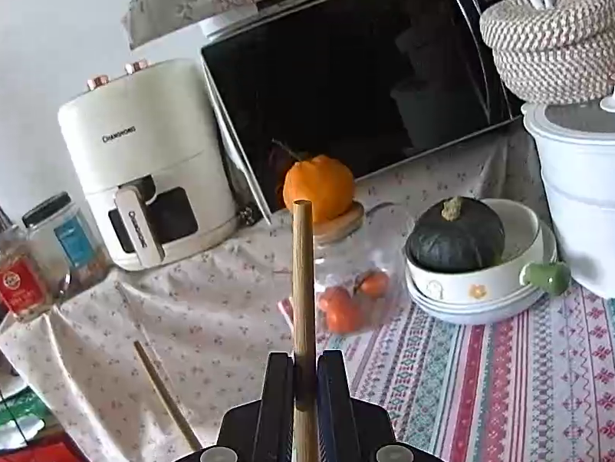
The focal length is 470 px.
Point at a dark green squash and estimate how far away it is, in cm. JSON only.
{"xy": [459, 233], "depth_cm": 44.8}
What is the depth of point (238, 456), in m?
0.08
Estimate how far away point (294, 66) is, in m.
0.56
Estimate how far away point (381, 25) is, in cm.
55.2
